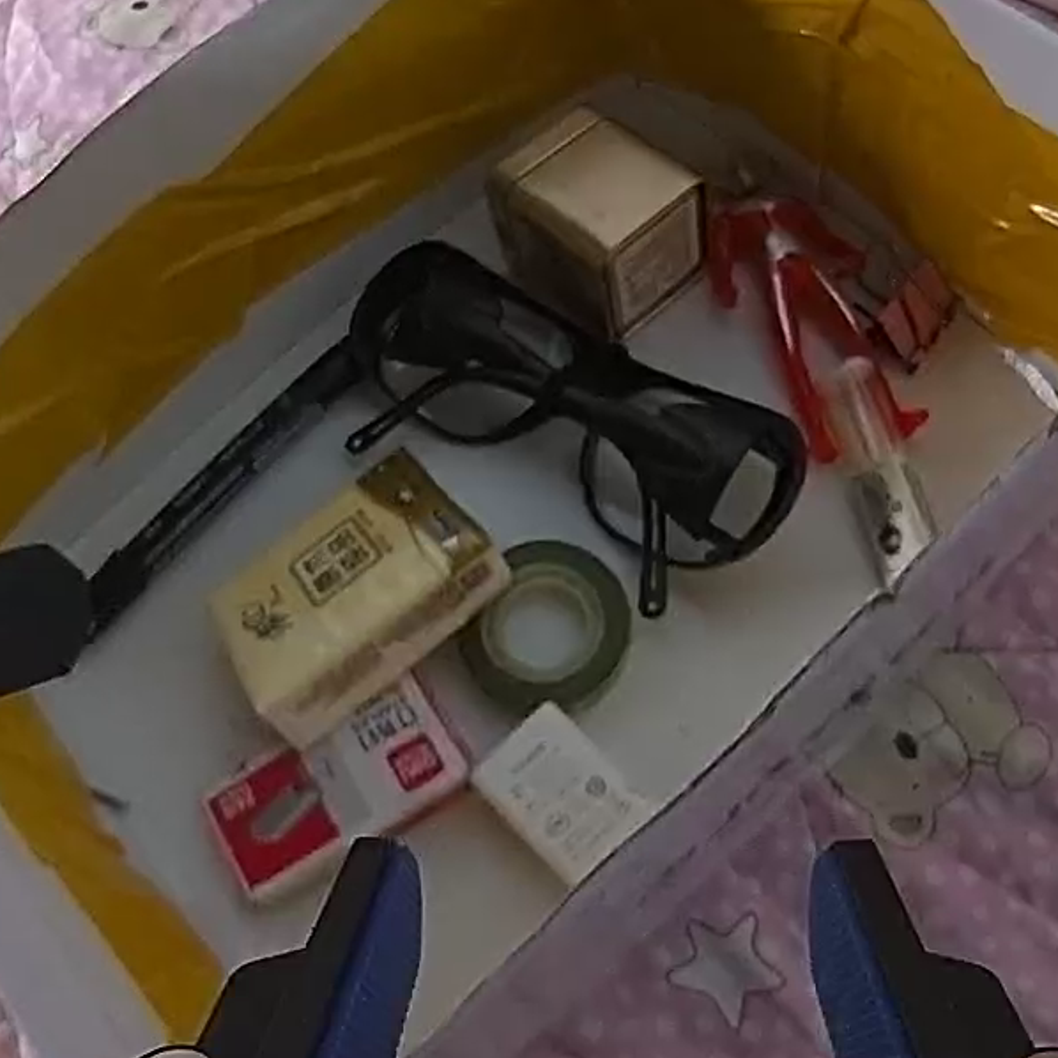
Which vertical direction in the frame gets the gold cube box near [602, 220] over to the white box near [1027, 476]?
down
Looking at the gripper camera image, is the gold cube box near [602, 220] narrower than 0.14 m?
yes
Which side of the image would the green tape roll move toward on its way to the cream tissue pack near [345, 600], the left or the right?
left
Given the gold cube box near [602, 220], is the cream tissue pack near [345, 600] left or right of it in the image?
left
Is the cream tissue pack near [345, 600] narrow enough to grasp if the fingers open to 0.16 m?
yes
For the cream tissue pack near [345, 600] to end up at the white charger, does it shift right or left?
right
